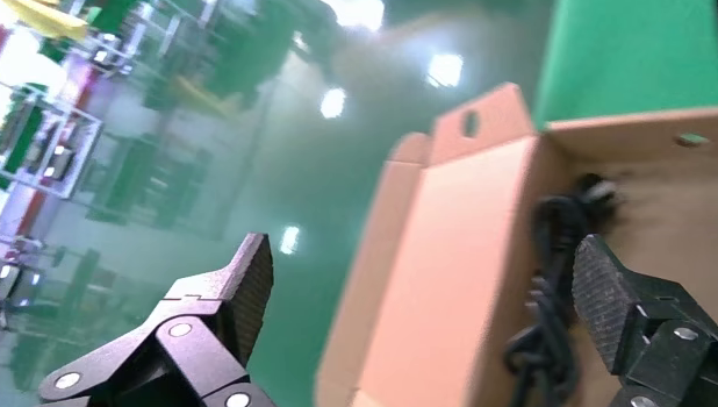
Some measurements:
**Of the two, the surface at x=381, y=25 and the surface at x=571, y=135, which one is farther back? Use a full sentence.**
Comparing the surface at x=381, y=25 with the surface at x=571, y=135, the object at greater depth is the surface at x=381, y=25.

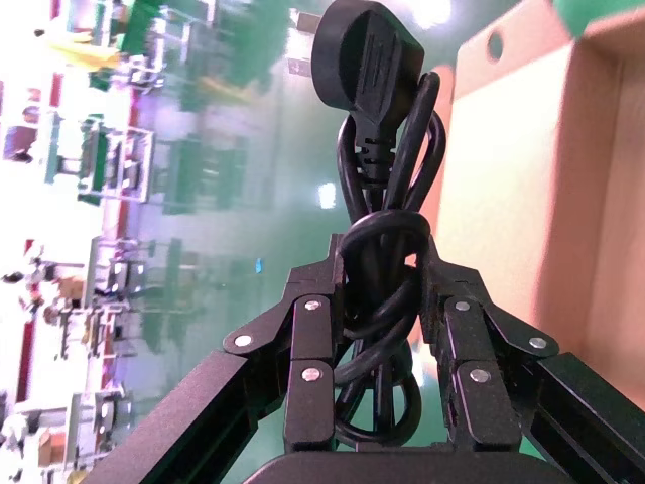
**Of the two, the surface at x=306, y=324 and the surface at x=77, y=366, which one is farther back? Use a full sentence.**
Comparing the surface at x=306, y=324 with the surface at x=77, y=366, the object at greater depth is the surface at x=77, y=366.

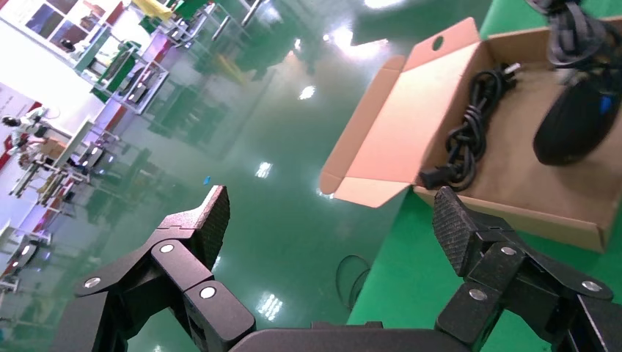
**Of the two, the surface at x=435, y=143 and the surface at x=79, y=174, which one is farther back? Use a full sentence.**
Comparing the surface at x=435, y=143 with the surface at x=79, y=174, the object at greater depth is the surface at x=79, y=174.

